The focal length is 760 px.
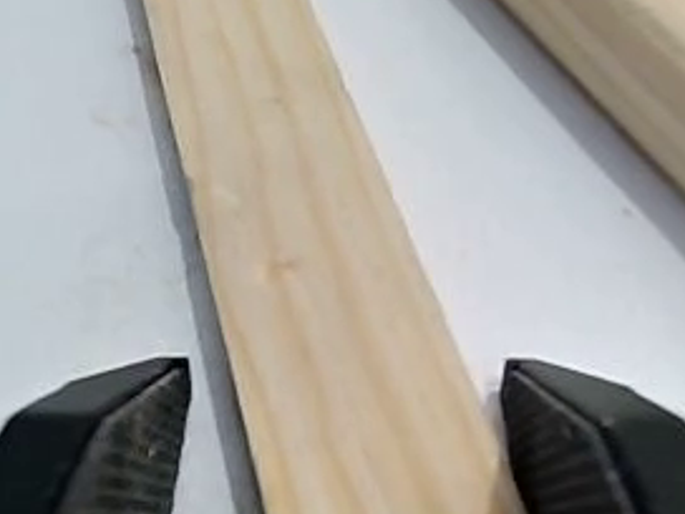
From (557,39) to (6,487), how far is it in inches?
4.72

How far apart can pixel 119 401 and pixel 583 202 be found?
8.2 cm

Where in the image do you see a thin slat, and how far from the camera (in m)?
(280,268), 0.106 m

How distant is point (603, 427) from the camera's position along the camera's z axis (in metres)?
0.069

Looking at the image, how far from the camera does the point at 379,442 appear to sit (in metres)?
0.090

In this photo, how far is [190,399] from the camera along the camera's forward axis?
10.2cm

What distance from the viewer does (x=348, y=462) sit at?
0.089 meters

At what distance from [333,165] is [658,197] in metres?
0.053

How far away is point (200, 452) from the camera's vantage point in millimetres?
99

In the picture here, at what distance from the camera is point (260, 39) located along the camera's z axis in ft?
0.457

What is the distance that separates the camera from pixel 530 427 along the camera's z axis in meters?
0.085

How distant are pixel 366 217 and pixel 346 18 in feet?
0.208

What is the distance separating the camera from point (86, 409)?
0.238 ft

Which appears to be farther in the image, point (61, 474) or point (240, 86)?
point (240, 86)

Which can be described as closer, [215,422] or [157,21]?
[215,422]

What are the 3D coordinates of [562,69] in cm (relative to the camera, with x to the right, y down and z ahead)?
(4.1, -3.4, 14.7)

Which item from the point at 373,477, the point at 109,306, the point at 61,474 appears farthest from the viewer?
the point at 109,306

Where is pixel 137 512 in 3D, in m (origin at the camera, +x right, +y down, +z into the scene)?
(-0.021, 0.026, 0.075)
